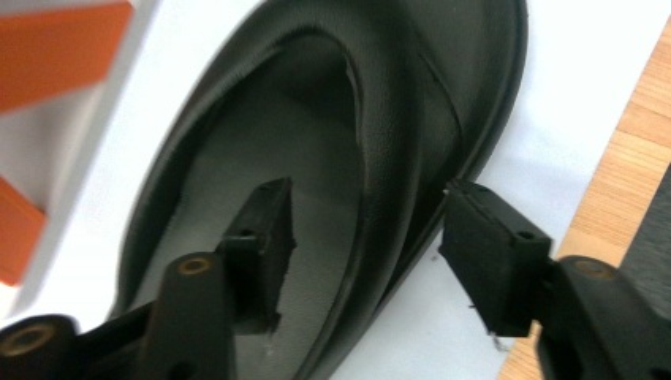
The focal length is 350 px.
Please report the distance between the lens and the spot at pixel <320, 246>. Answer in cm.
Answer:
14.2
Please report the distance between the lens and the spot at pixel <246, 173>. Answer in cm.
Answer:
14.5
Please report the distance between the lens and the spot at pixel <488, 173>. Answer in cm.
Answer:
16.0
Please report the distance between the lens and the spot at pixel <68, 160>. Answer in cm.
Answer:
16.6
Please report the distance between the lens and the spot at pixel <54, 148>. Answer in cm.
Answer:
16.7
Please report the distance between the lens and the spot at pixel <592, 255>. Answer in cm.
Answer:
17.3
